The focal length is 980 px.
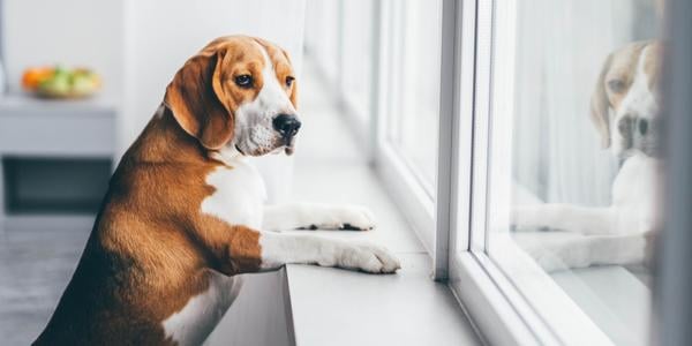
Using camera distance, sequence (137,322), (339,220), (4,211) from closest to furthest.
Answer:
(137,322)
(339,220)
(4,211)

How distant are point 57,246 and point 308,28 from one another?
1.78 m

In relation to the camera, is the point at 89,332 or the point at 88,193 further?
the point at 88,193

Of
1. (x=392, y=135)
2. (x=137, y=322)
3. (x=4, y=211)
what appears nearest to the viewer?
(x=137, y=322)

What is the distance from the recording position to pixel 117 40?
407 centimetres

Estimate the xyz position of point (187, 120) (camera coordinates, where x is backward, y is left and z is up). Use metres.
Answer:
(-1.26, 0.20, 0.07)

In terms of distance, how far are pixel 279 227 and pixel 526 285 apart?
1.50 ft

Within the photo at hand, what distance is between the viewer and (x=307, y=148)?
96.3 inches

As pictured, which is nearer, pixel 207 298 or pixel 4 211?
pixel 207 298

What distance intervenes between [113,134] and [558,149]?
2.81m

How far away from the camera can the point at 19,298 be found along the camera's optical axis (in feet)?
8.52

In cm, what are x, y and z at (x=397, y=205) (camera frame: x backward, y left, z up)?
(-187, -10, -6)

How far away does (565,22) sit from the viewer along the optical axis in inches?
41.9

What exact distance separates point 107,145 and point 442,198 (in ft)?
8.35

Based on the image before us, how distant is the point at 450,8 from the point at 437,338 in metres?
0.46

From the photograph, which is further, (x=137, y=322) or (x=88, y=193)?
(x=88, y=193)

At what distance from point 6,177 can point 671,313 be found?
139 inches

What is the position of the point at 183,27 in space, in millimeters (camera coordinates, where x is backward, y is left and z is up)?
(-1427, 236, 213)

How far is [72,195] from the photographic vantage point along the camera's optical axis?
4035mm

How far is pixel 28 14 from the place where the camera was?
13.1 ft

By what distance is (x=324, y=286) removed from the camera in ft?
4.37

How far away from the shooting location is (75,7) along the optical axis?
4012 mm

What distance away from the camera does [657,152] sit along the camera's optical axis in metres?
0.66
